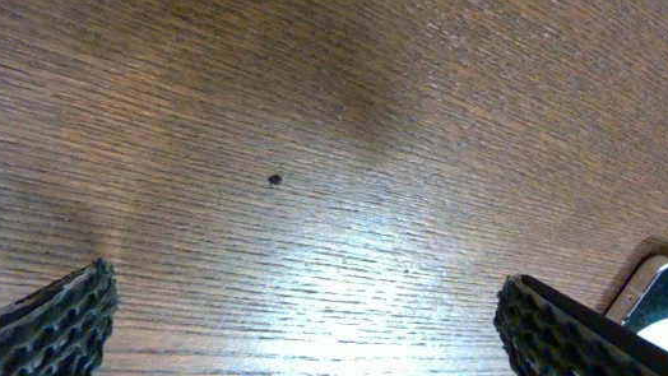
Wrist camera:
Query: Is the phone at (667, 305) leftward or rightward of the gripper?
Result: right
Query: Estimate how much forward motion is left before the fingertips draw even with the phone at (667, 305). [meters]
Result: 0.052 meters
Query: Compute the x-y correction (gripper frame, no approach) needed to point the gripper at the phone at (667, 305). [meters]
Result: right 0.145 meters, down 0.060 meters
